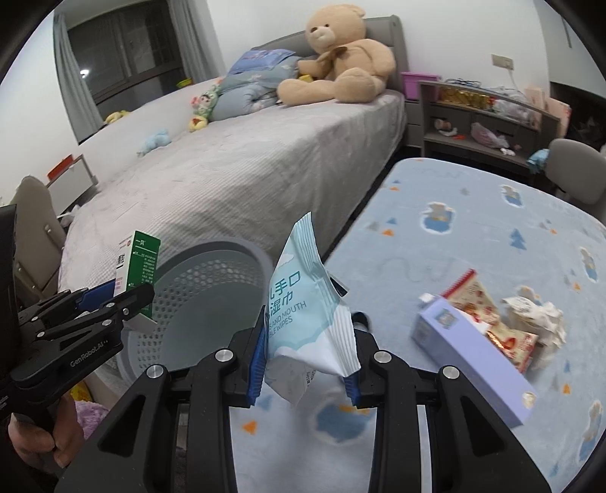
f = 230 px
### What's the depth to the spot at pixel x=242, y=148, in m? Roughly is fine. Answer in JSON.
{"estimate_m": 0.58}

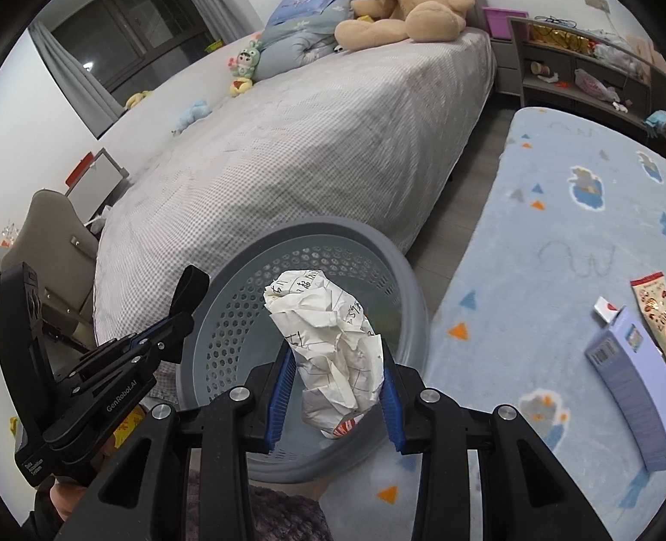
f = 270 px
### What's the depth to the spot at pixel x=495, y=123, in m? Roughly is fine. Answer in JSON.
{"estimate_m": 1.00}

